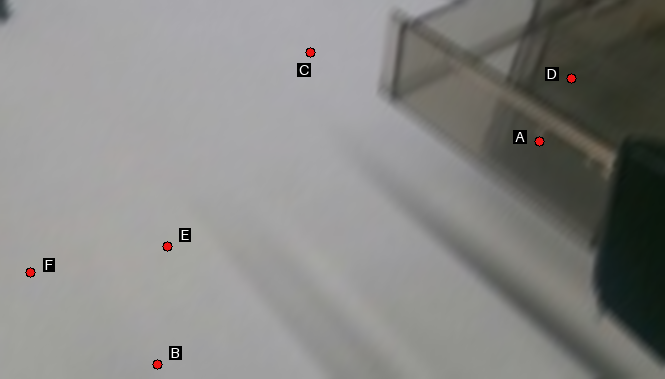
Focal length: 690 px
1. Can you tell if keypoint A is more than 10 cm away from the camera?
Yes.
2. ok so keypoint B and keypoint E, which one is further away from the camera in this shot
Keypoint E.
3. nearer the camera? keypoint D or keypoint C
Keypoint D.
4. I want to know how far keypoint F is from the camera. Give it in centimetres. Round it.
24 cm.
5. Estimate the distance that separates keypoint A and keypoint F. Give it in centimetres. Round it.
17 cm.
